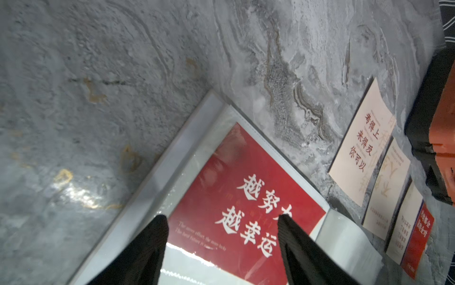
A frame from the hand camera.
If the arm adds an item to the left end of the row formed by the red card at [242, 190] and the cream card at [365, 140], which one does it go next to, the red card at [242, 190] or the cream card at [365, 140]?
the red card
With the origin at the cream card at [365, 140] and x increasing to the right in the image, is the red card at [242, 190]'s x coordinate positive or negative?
negative
